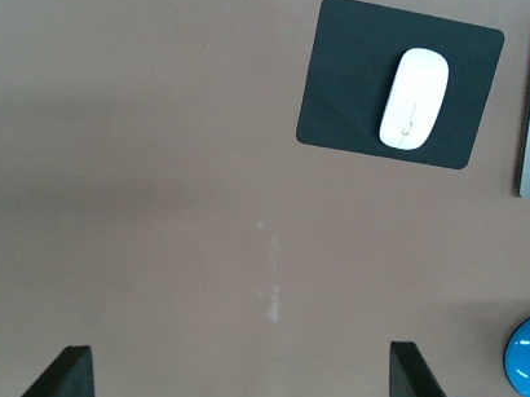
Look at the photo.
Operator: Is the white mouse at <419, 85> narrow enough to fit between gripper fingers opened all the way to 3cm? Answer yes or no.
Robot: No.
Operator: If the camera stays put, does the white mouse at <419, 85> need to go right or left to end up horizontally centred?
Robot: left
